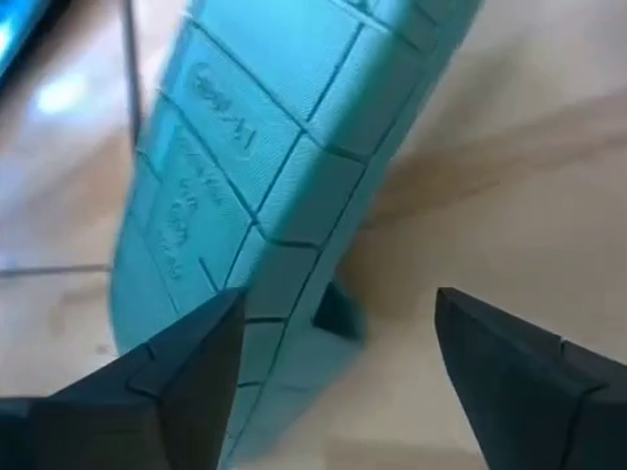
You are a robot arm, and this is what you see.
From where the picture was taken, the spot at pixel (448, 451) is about fifteen centimetres away.
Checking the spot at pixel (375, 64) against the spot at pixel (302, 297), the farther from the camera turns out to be the spot at pixel (302, 297).
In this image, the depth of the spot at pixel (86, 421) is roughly four centimetres.
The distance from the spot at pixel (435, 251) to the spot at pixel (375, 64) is eight centimetres.
